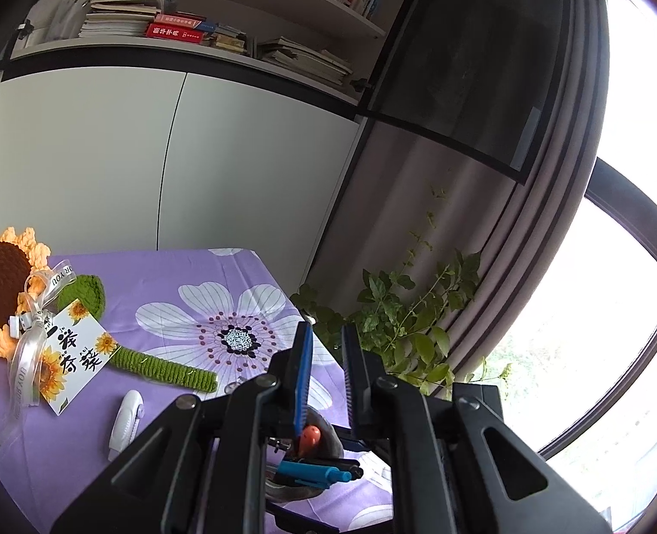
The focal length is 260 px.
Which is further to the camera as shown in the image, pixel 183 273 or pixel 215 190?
pixel 215 190

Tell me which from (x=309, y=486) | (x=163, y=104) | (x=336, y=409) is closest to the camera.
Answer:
(x=309, y=486)

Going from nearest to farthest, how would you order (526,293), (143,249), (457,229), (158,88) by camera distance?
1. (158,88)
2. (526,293)
3. (143,249)
4. (457,229)

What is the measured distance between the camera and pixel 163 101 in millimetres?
376

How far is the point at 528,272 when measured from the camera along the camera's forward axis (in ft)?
1.61

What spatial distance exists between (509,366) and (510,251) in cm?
30.3

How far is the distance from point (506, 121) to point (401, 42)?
418mm

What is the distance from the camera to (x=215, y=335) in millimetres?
292

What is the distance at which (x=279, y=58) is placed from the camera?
1.822ft

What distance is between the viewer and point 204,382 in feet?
0.72

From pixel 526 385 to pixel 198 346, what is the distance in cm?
76.3

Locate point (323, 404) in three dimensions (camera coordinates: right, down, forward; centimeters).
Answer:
(-0.6, 15.4, 26.7)

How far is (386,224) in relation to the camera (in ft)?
2.51

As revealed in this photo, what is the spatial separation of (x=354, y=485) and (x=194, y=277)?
1.142 feet

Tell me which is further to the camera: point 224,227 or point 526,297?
point 224,227

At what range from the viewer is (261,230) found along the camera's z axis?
29.31 inches

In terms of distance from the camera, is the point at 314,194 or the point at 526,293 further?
the point at 314,194

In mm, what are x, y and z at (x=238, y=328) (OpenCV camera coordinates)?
(-115, 79, 316)

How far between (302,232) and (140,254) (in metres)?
0.55

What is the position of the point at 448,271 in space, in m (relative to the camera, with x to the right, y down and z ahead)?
(0.292, 0.011, 0.594)

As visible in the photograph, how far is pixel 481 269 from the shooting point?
1.911 feet

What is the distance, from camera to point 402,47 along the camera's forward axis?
562 millimetres

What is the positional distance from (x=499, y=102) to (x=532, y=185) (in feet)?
0.69
